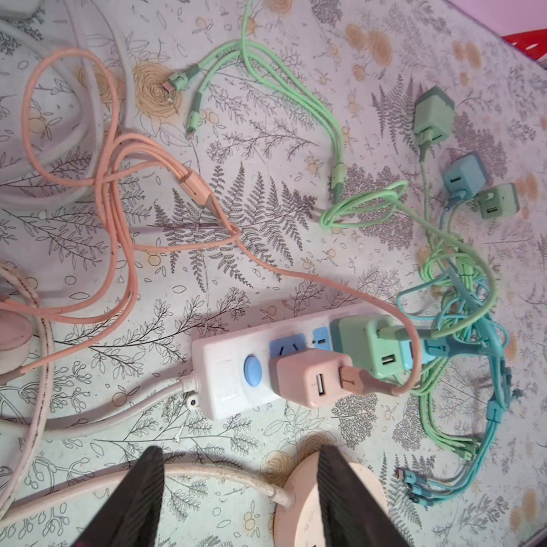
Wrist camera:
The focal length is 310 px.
Q1. In the camera image, the pink plug @ (x=310, y=379) is absent from which side of the white power strip @ (x=220, y=364): right or left?
(A) left (B) right
A1. A

Q2. If the white power strip @ (x=220, y=364) were in the middle of the frame, which direction, left or right, would the camera turn to put the pink plug @ (x=310, y=379) there instead?
(A) left (B) right
A2. B

